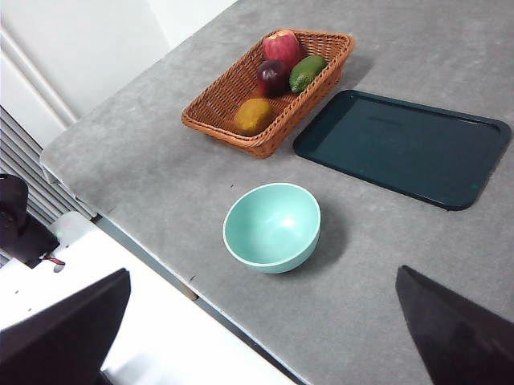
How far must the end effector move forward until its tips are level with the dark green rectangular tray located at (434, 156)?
36.6 cm
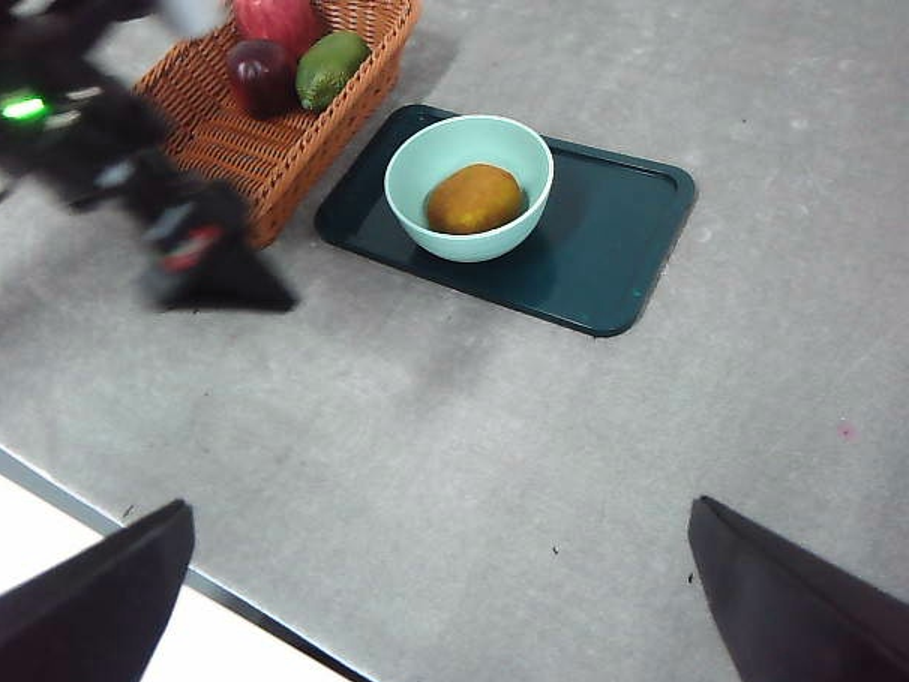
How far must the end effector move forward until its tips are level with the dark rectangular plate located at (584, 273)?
37.2 cm
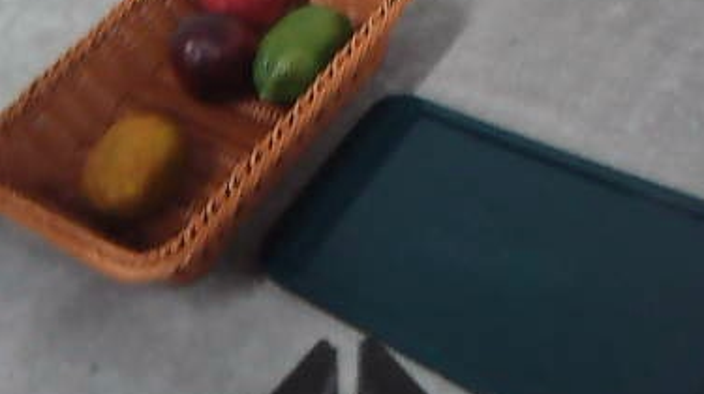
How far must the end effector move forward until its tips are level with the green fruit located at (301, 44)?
43.1 cm
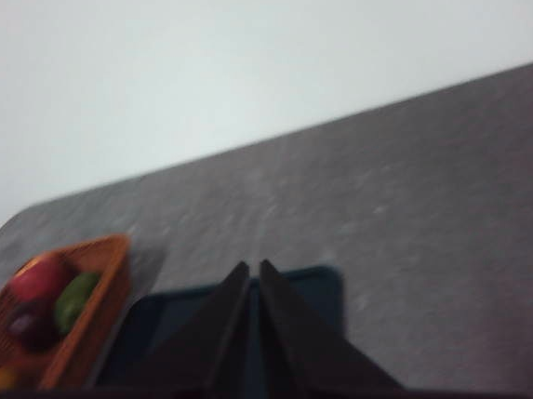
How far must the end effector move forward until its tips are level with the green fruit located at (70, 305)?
29.9 cm
